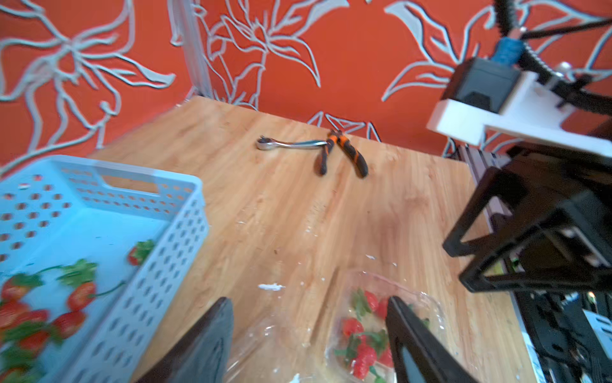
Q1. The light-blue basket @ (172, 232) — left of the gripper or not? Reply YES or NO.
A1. YES.

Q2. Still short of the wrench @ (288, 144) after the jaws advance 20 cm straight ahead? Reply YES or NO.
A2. YES.

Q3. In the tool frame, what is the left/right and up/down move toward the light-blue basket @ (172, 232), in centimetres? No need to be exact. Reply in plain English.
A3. The alignment correction needed for the light-blue basket @ (172, 232) in the gripper frame is 13 cm left and 5 cm down.

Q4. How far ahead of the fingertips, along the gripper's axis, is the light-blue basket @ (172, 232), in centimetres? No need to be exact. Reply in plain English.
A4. To be level with the light-blue basket @ (172, 232), the gripper must still advance 11 cm.

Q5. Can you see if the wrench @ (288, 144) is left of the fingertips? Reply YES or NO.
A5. YES.

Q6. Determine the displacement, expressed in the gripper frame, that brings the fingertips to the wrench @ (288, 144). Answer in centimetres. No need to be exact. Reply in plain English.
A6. The fingertips will meet the wrench @ (288, 144) after a gripper-frame move of 4 cm left, 5 cm down and 38 cm forward.

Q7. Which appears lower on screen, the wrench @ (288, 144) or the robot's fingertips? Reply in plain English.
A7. In the image, the robot's fingertips appear lower than the wrench @ (288, 144).

